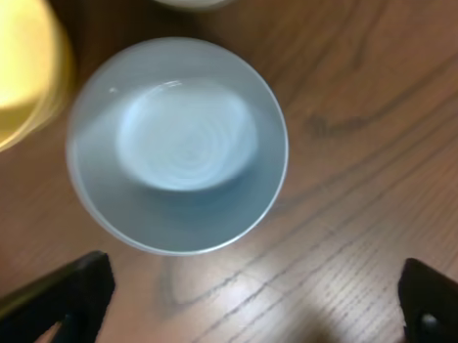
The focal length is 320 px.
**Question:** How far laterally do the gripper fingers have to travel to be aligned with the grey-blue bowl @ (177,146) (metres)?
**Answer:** Left 0.051 metres.

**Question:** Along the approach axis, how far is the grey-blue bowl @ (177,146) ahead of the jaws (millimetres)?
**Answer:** Approximately 131 millimetres.

